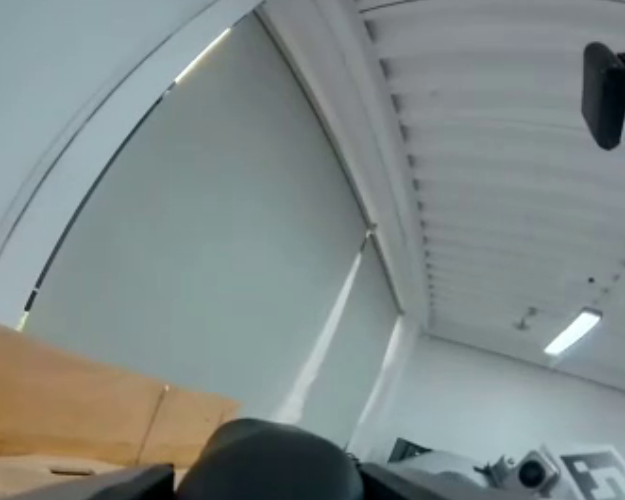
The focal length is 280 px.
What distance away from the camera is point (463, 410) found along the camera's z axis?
3.432 metres

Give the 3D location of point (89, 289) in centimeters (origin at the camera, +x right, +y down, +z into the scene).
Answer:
(-59.9, 7.7, 63.1)

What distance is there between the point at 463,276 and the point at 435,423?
6.879 ft

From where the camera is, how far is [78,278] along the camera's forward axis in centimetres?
60.5

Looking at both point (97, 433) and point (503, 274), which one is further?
point (503, 274)

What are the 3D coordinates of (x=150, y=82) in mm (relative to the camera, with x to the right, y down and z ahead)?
(-392, -462, 657)

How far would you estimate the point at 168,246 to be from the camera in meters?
0.864

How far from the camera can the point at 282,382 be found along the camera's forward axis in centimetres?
150.0

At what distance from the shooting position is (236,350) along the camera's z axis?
3.817 ft

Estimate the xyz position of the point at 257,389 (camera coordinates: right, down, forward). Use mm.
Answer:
(-269, 707, 1313)

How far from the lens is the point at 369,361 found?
2880 mm

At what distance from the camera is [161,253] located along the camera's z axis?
0.841 m

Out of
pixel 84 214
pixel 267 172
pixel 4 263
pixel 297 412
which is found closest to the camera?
pixel 4 263

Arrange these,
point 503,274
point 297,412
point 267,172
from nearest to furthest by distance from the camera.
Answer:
point 267,172
point 297,412
point 503,274

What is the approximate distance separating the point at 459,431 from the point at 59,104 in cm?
470.3

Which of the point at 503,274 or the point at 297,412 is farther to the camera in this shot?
the point at 503,274

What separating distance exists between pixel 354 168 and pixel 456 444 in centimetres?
373.1

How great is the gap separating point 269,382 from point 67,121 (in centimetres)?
138.6

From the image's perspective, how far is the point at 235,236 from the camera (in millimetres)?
1130

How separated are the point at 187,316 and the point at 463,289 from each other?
3.257 metres

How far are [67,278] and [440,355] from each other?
454.9cm

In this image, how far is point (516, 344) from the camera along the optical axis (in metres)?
3.627
